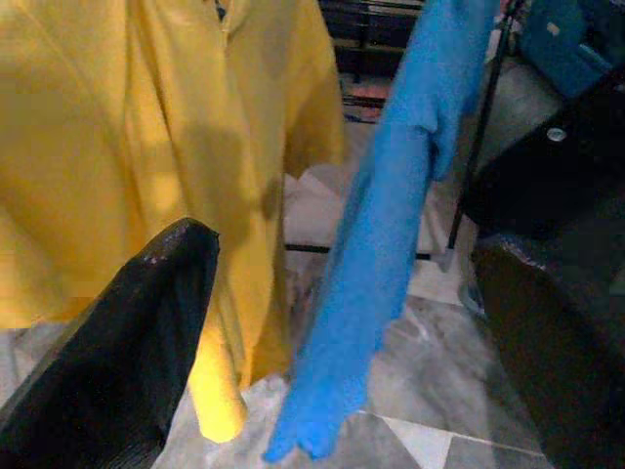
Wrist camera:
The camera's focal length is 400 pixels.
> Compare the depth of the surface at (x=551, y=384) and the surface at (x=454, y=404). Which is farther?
The surface at (x=454, y=404) is further.
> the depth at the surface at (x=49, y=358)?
5.7 cm from the camera.
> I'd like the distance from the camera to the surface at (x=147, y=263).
Looks like 7.3 cm.
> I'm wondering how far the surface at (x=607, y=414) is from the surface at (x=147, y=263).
Approximately 8.1 cm.
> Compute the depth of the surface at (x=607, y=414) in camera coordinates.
It's about 6.2 cm away.
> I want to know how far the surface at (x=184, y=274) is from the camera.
Looks like 7.7 cm.
